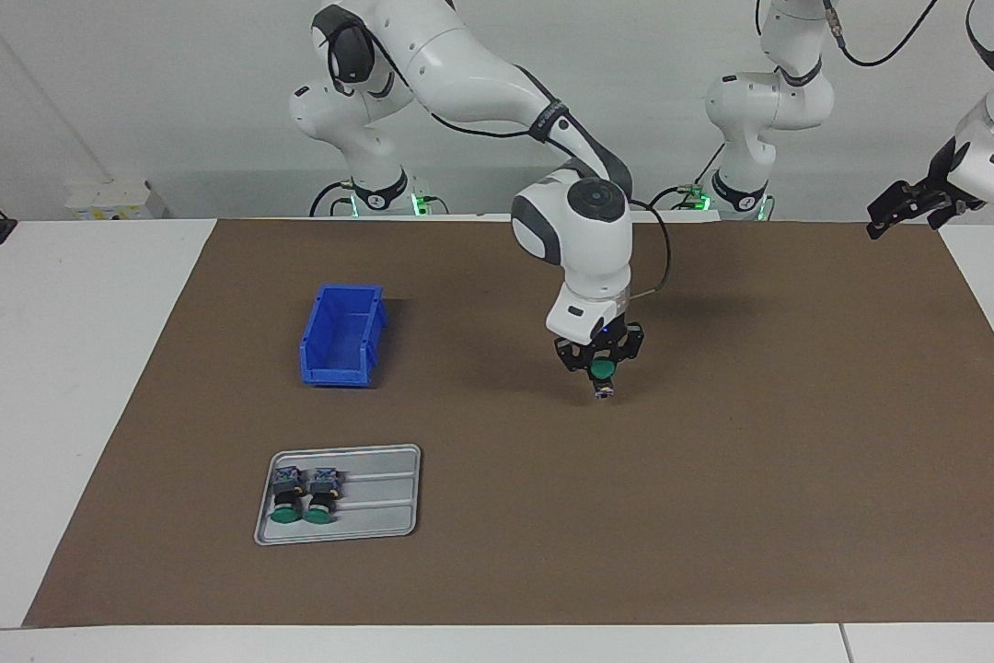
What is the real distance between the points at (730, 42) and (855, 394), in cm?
107.5
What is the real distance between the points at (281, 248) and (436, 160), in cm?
79.7
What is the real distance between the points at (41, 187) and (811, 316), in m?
2.34
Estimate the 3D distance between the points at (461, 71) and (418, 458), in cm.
58.2
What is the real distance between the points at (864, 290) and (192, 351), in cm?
129.2
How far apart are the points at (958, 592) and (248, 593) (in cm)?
101.4
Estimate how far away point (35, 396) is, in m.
0.97
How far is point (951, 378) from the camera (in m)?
1.02
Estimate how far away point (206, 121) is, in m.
1.69
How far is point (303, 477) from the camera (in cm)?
88.5
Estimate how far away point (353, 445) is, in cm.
92.7
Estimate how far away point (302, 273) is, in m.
1.14
